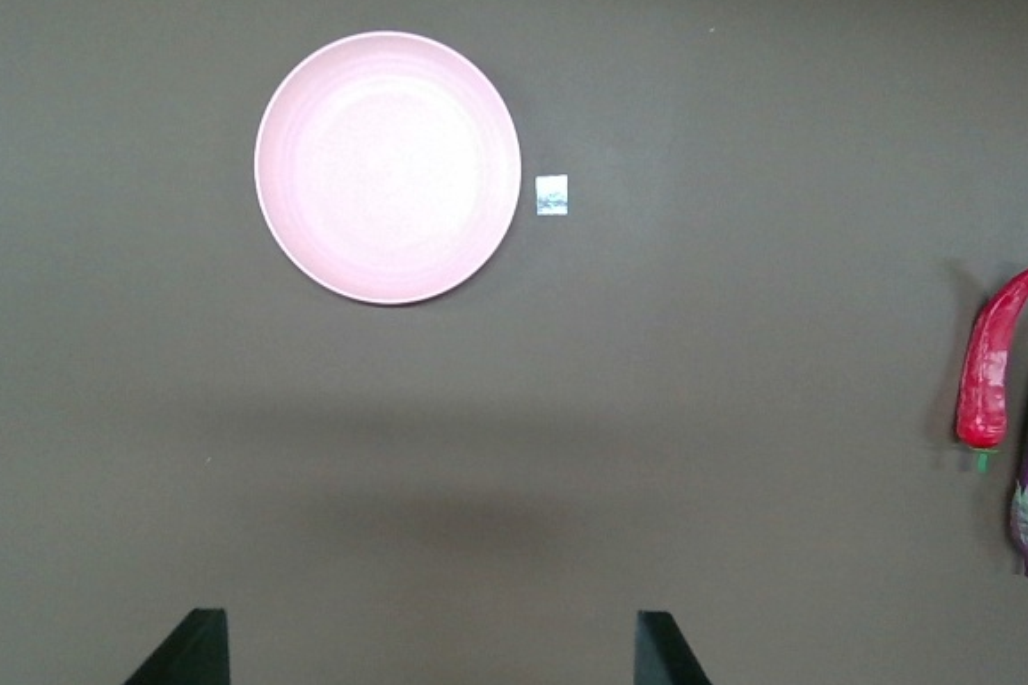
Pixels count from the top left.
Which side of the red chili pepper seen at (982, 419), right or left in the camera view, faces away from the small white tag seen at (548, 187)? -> Right
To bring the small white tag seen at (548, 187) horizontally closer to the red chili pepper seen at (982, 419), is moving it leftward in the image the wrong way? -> Yes
